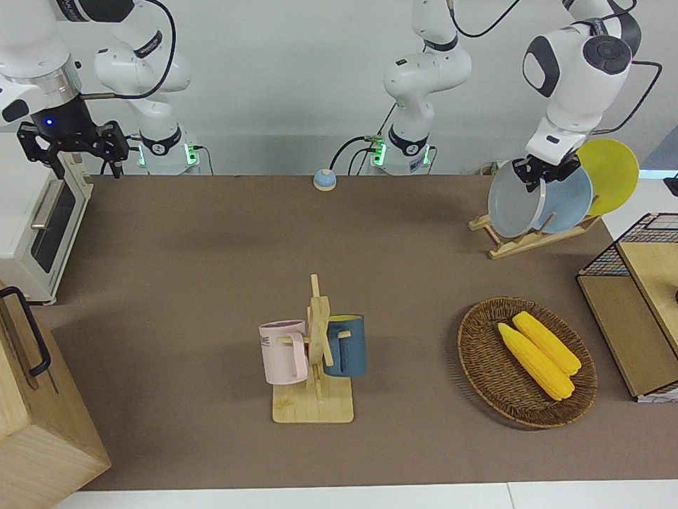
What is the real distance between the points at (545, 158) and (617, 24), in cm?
23.0
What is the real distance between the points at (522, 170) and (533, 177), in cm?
3.6
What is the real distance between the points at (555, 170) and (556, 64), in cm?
24.5
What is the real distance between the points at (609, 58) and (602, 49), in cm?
1.9
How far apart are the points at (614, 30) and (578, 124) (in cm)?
15.5
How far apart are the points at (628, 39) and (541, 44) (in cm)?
13.4
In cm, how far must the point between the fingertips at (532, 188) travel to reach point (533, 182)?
4.8
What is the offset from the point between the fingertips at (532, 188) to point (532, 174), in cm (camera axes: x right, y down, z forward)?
-2.5, -2.2, -4.2
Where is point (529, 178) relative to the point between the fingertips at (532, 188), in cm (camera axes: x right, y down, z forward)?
-3.2, -1.4, -4.4
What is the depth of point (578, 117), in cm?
72.6
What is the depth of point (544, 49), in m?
0.72
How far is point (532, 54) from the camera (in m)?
0.74
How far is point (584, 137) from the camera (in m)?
0.76
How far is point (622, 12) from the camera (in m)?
0.71
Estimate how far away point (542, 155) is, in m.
0.77
